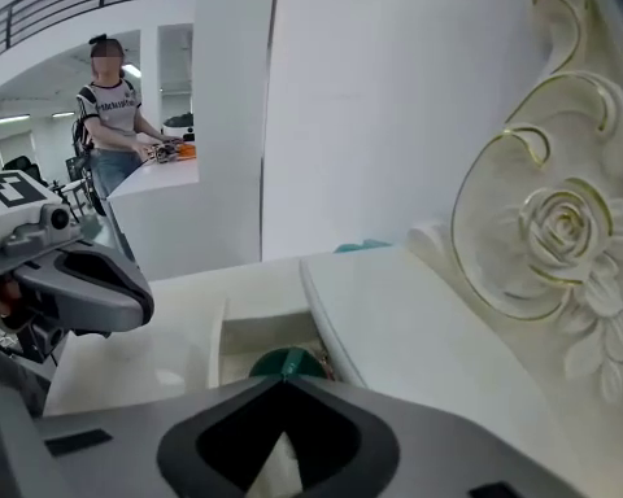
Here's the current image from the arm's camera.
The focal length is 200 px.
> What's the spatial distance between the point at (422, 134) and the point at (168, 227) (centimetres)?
84.7
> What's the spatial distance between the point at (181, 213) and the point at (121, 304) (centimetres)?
72.8
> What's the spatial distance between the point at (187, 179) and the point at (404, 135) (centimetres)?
74.8
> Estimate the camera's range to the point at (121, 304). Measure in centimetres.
8.7
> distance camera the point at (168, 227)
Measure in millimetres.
675
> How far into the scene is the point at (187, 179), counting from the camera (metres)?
0.665
